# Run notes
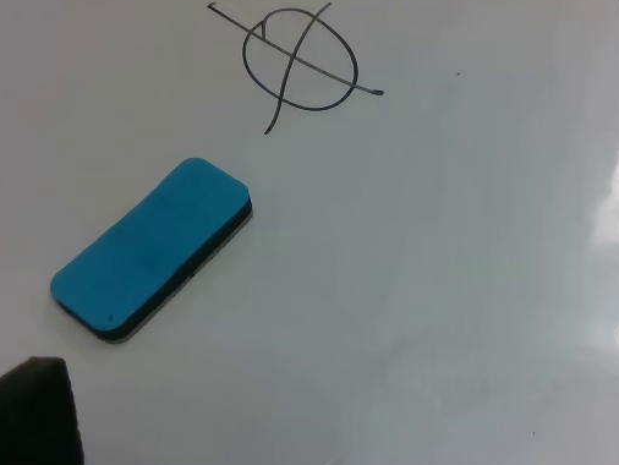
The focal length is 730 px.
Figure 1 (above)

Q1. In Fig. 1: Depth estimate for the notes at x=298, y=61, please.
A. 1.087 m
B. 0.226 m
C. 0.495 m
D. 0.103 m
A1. C.

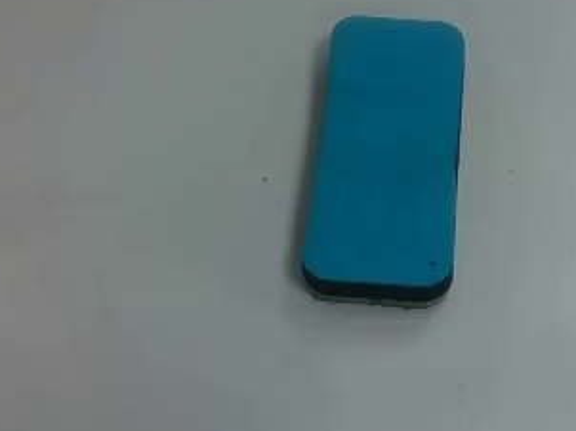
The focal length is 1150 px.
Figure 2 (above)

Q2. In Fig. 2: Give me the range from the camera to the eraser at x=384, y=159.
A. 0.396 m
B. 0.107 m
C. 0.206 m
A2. A.

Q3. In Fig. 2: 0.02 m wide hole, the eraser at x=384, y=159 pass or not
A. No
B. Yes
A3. A.

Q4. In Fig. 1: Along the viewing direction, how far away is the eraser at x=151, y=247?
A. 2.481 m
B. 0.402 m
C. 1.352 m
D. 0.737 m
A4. B.

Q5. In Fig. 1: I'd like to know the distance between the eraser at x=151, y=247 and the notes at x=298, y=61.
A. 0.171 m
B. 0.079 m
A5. A.

